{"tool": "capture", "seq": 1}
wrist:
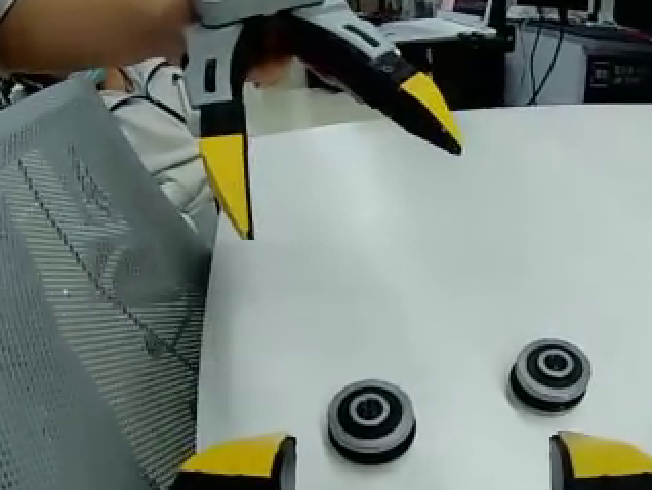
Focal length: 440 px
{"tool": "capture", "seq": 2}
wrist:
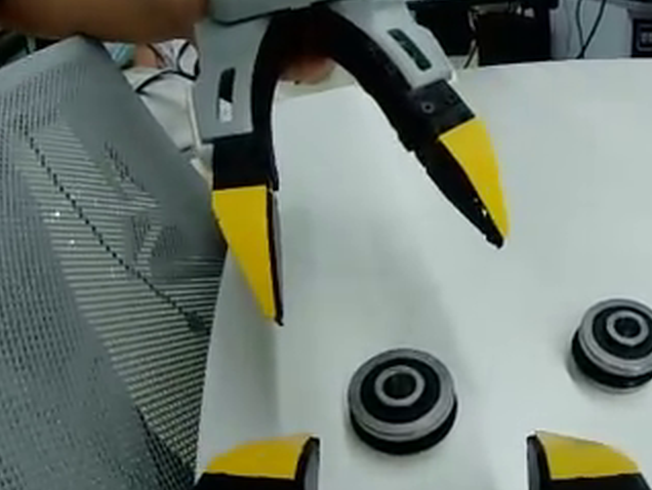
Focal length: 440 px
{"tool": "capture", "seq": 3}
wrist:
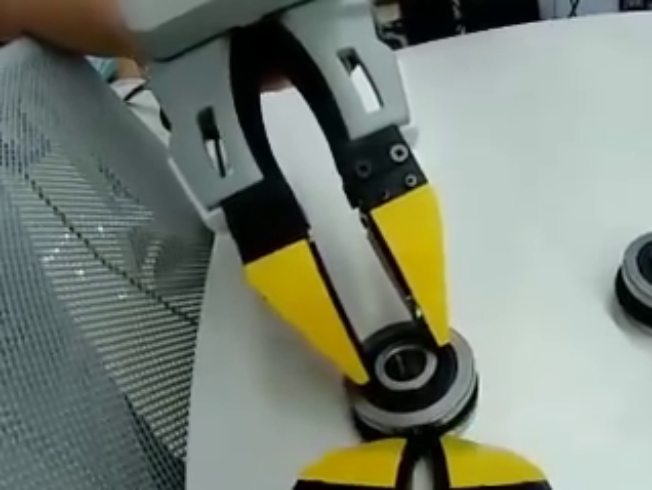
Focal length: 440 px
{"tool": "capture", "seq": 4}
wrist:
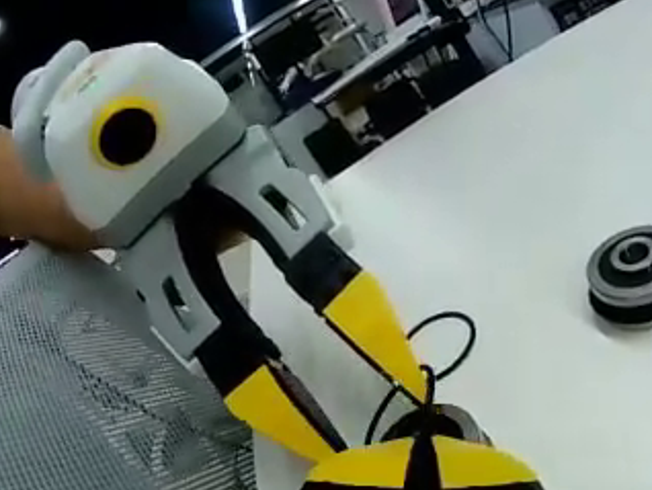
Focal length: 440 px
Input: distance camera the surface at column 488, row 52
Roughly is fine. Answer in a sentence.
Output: It's roughly 1941 mm from the lens.
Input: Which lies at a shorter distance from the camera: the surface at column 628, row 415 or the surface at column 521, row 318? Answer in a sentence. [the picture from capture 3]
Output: It's the surface at column 628, row 415.
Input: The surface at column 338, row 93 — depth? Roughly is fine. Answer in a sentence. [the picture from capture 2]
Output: It's roughly 551 mm from the lens.
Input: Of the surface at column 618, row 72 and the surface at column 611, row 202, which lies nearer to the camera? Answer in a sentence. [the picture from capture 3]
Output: The closer one is the surface at column 611, row 202.
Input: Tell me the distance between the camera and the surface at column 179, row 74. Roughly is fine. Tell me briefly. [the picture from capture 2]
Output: Close to 872 mm.
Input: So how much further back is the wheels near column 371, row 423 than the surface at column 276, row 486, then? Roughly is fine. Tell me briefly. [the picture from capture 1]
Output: Close to 103 mm.
